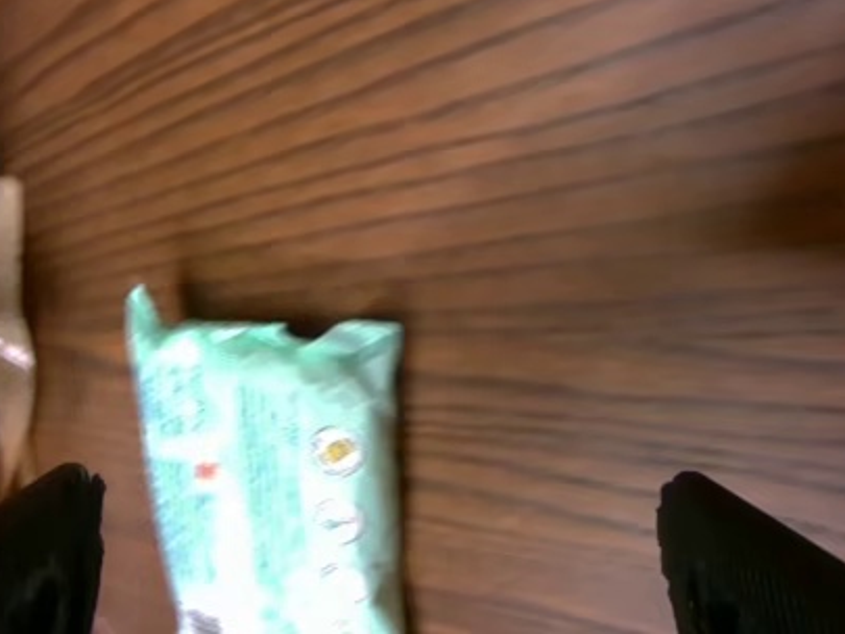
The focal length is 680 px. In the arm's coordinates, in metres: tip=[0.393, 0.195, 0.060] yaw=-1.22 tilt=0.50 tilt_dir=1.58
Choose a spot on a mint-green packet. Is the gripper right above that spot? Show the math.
Mint-green packet: pixel (268, 403)
Spot straight below the gripper: (536, 341)
Error right in the picture: about -0.058 m
Error up in the picture: about -0.018 m
Picture right, in the arm's axes = (cos(yaw), sin(yaw)) = (cos(-1.22), sin(-1.22)) = (0.344, -0.939)
Picture up, in the arm's axes = (-sin(yaw), cos(yaw)) = (0.939, 0.344)
Move = error right * picture right + error up * picture up = -0.058 * (0.344, -0.939) + (-0.018) * (0.939, 0.344) = (-0.037, 0.048) m
Goal = tip + move = (0.393, 0.195) + (-0.037, 0.048) = (0.356, 0.243) m
Distance to move = sqrt((-0.037)^2 + 0.048^2) = 0.061 m
Lined up (within 0.02 m)? 0.061 >= 0.02, so no
